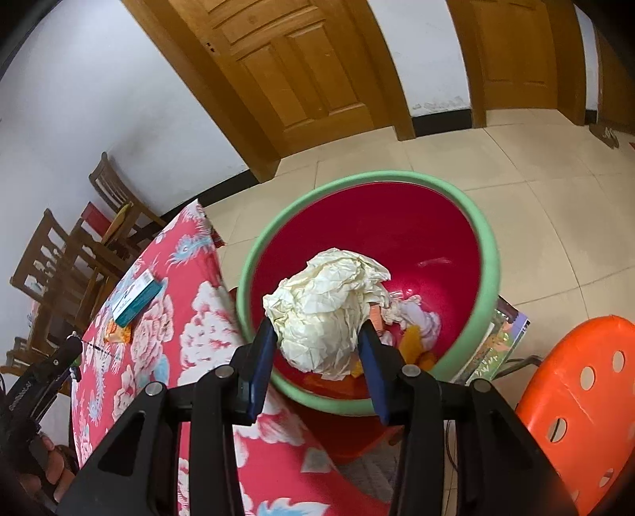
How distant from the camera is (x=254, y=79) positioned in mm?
1085

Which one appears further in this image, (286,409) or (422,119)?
(422,119)

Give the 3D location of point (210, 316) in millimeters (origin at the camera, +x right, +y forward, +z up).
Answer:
(-101, 216, -52)

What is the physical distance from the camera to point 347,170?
119.3cm

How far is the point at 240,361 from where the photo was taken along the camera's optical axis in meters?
0.085

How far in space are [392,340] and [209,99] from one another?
1.377 m

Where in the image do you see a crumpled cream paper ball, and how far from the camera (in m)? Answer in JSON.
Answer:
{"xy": [326, 302], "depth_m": 0.106}

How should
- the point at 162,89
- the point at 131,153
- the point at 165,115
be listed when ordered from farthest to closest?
the point at 131,153 > the point at 165,115 > the point at 162,89

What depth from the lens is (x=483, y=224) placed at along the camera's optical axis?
15.1 cm

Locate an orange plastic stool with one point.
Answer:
[576,377]

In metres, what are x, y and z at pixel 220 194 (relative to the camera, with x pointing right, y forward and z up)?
(-0.676, 1.605, 0.491)

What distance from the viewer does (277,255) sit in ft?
0.959

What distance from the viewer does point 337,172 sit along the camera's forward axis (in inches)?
47.84

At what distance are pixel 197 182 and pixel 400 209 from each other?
1643 millimetres

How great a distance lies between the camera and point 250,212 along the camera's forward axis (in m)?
1.365

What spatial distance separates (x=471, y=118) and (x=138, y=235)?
2.713 metres

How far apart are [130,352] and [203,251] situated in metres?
0.186

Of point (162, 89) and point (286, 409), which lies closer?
point (286, 409)

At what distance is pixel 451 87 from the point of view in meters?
0.830

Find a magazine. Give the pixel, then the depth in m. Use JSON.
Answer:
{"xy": [504, 337], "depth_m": 0.303}
